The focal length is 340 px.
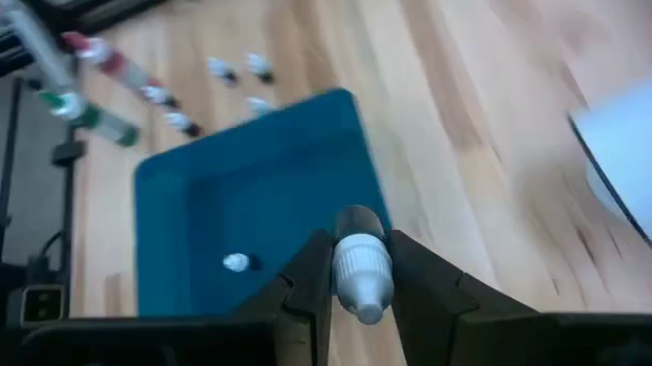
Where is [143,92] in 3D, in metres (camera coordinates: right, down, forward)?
(-0.251, -0.124, 0.466)

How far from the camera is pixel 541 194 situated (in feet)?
1.024

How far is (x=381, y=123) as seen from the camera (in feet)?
1.231

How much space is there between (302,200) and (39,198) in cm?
40.7

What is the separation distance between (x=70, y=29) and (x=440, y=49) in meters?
0.573

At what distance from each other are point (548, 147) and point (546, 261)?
107 millimetres

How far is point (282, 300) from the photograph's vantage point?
6.3cm

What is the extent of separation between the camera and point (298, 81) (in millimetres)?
422

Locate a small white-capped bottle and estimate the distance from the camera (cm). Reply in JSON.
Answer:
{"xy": [362, 276], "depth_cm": 8.6}

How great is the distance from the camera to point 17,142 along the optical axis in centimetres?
54.0

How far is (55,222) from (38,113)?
203mm

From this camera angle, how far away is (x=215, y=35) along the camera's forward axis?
1.584 ft

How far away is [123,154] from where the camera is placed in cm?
46.8

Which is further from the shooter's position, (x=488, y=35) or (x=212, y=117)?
(x=212, y=117)

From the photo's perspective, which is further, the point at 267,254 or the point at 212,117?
the point at 212,117

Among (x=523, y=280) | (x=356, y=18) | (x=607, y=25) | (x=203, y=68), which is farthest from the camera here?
(x=203, y=68)

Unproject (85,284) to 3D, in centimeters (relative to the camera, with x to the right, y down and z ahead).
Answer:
(-30.3, 12.8, 42.4)

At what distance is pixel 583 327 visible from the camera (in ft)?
0.116
